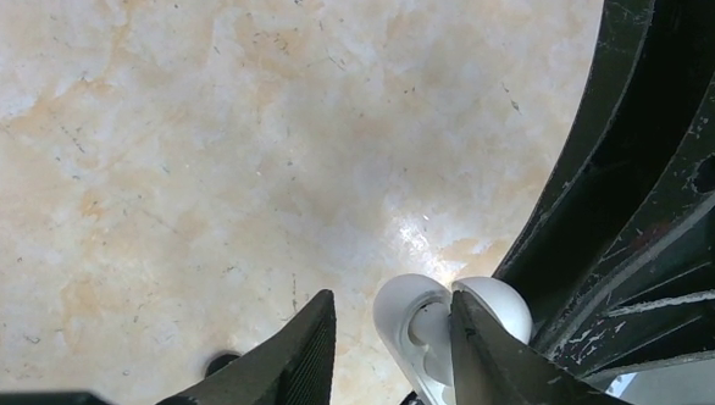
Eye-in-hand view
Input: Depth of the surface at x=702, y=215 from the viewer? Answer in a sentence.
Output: The distance between the camera and the surface at x=702, y=215 comes out to 12.3 centimetres.
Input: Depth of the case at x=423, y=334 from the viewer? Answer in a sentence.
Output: The distance between the camera and the case at x=423, y=334 comes out to 14.9 centimetres.
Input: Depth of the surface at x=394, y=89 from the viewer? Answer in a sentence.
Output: The distance between the camera and the surface at x=394, y=89 comes out to 33.1 centimetres.
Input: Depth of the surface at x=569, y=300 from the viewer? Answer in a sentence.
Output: The distance between the camera and the surface at x=569, y=300 comes out to 14.1 centimetres.
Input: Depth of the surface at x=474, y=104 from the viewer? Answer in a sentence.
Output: The distance between the camera and the surface at x=474, y=104 comes out to 34.8 centimetres.
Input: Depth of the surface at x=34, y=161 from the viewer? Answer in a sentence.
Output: The distance between the camera and the surface at x=34, y=161 comes out to 27.2 centimetres.
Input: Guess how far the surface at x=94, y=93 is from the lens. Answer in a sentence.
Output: The distance from the camera to the surface at x=94, y=93 is 28.1 centimetres.
